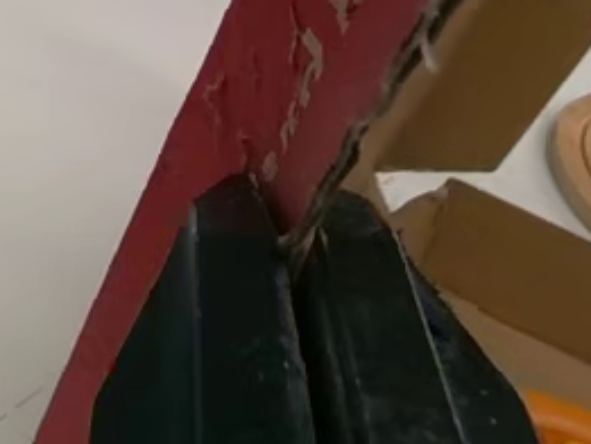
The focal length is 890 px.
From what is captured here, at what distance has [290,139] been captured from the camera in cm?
8.6

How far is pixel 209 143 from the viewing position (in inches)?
4.24

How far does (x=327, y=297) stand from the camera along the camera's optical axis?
0.234ft

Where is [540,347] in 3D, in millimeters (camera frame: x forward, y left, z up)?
(347, -88, -45)

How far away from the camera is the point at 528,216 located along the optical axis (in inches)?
13.14

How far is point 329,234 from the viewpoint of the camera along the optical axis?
7.7cm

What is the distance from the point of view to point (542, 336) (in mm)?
348

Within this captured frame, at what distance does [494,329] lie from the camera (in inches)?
13.57

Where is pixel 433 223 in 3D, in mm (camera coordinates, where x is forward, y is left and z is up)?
(336, -49, 0)

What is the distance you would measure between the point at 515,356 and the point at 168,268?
0.934 feet

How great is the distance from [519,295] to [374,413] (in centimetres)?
28.9

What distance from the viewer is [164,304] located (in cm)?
7.1

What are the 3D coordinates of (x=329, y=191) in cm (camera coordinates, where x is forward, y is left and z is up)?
(7.9, -0.3, 0.3)

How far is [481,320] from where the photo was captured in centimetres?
34.5
